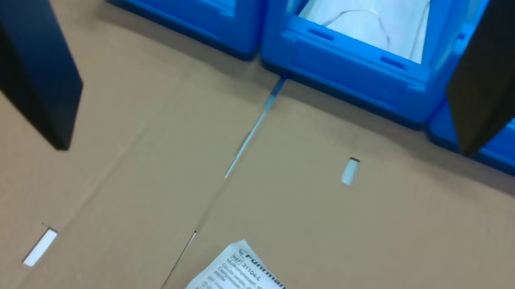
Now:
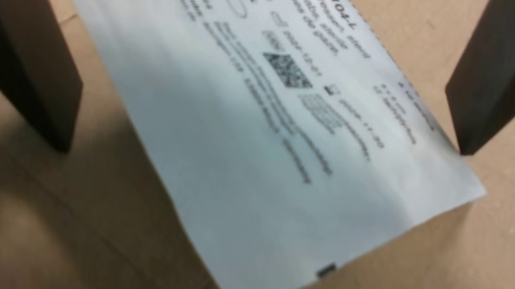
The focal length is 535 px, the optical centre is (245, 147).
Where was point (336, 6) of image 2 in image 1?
[250, 272]
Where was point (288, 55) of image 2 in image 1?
out of view
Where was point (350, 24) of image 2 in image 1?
[257, 278]
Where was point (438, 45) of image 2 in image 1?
[297, 238]
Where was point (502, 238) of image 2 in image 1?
out of view
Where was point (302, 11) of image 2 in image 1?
[239, 287]
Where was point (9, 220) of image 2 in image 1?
out of view
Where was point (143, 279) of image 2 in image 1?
out of view
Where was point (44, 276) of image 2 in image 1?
out of view
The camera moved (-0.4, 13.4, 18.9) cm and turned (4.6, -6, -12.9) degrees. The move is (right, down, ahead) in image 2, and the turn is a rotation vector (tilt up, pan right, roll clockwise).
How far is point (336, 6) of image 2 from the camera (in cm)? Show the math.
Match in image 1: (250, 272)
Lens distortion: small
Corrected for the turn = (250, 272) rotated by (-4.6, 6, 12.9) degrees = (273, 323)
Disparity in y = 323 - 6 = 317 px
Pixels from centre = 323 - 147 = 176 px
Depth = (focal length × move down - pixels from centre × move ahead) / disparity = (535 × 13.4 - 176 × 18.9) / 317 = (7169 - 3326.4) / 317 = 3842.6 / 317 = 12.1 cm
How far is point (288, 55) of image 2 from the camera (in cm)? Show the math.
Match in image 1: out of view, so can't triangulate
Depth ≈ 9.9 cm
